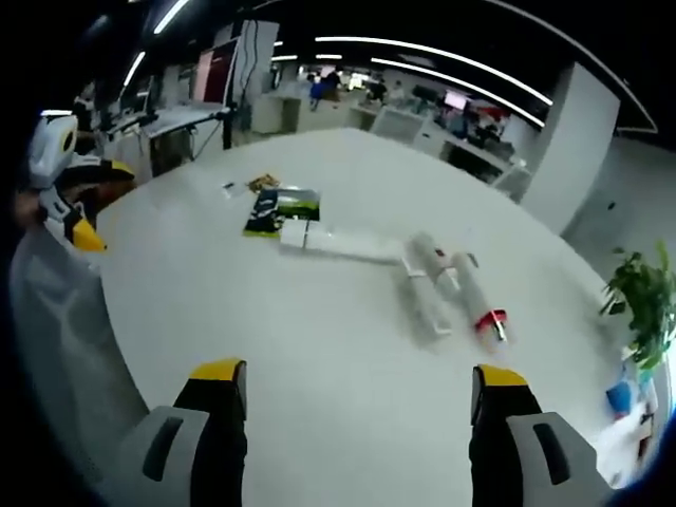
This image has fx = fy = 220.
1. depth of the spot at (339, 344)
About 21.6 centimetres
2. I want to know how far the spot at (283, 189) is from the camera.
About 41.1 centimetres
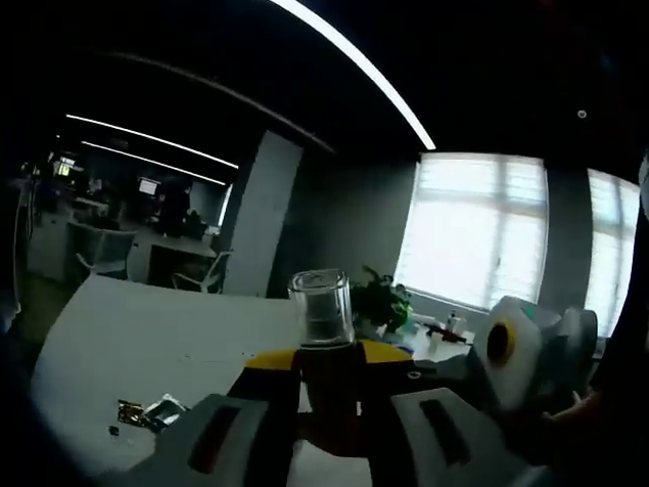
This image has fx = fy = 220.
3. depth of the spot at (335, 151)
About 330.4 centimetres
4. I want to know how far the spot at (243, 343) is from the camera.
About 68.6 centimetres
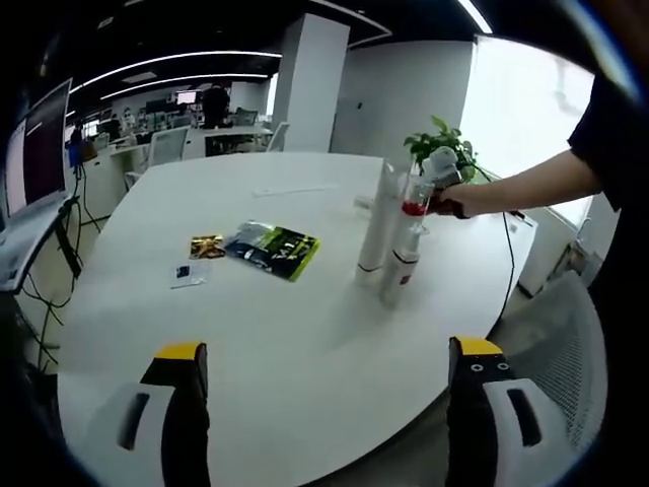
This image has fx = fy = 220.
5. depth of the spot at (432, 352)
About 22.8 centimetres
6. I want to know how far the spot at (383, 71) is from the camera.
About 247.3 centimetres
